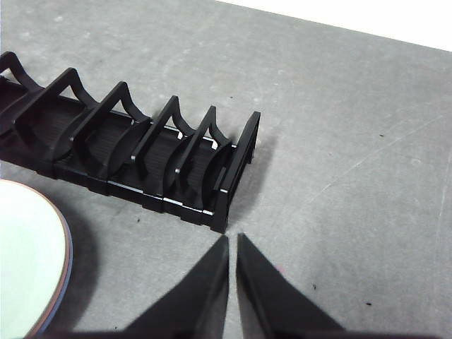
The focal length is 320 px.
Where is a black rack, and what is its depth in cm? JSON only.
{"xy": [181, 172], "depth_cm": 30.2}
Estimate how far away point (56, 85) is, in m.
0.364
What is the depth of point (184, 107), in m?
0.465
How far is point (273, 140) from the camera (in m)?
0.437
